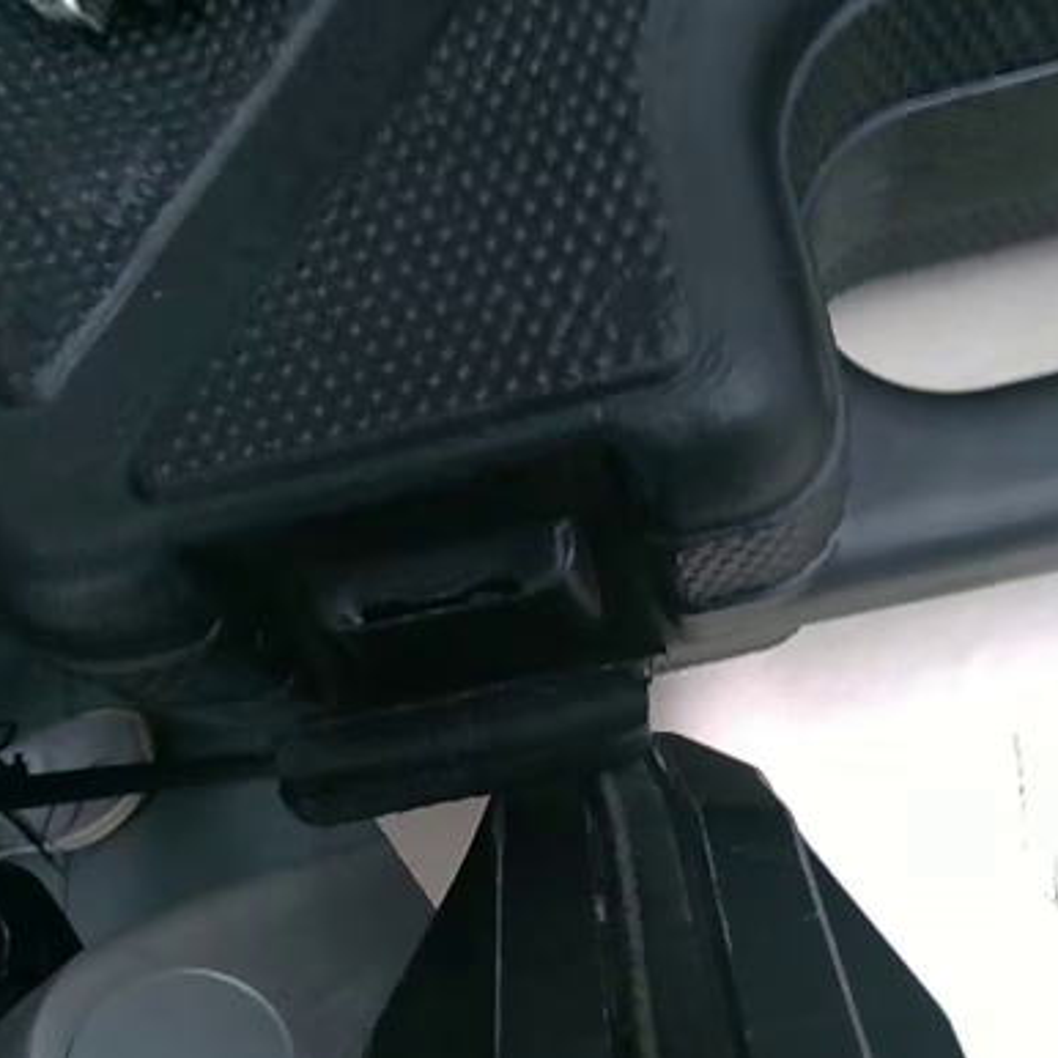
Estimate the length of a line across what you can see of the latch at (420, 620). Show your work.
True size ≈ 1.7 cm
Opposite edges: (320, 642), (599, 583)
Apparent size = √((599 − 320)² + (642 − 583)²) = 285 px
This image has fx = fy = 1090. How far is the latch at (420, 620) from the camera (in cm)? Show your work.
Distance = focal length × true size ÷ apparent size = 1090 × 1.7 ÷ 285 = 6.5 cm
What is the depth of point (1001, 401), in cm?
8.1
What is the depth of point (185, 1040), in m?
0.25
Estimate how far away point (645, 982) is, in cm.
6.3
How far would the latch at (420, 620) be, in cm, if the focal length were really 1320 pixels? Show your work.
Distance = focal length × true size ÷ apparent size = 1320 × 1.7 ÷ 285 = 7.9 cm
